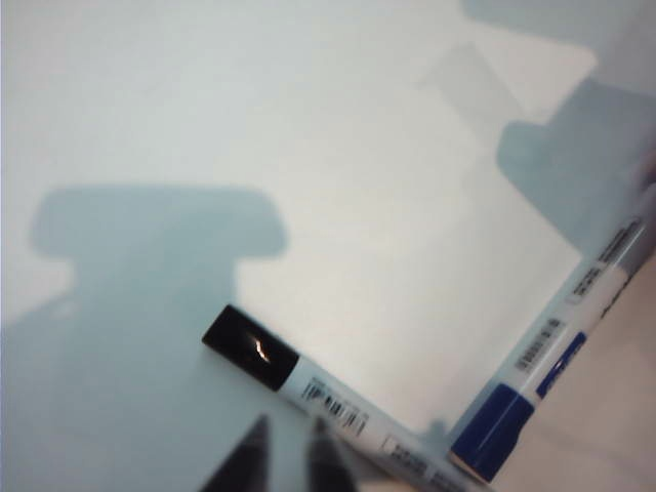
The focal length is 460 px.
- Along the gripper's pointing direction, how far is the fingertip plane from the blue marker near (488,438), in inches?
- approx. 1.8 in
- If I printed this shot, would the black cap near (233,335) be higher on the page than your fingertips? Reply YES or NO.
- YES
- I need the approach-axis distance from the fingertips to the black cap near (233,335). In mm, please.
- approx. 57 mm
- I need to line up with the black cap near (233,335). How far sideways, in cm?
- 2.6 cm left
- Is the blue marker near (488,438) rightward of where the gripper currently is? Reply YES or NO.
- YES
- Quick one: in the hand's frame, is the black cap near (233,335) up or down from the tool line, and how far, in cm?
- 2.2 cm down
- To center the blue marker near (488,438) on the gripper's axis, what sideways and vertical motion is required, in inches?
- 2.4 in right, 2.3 in down
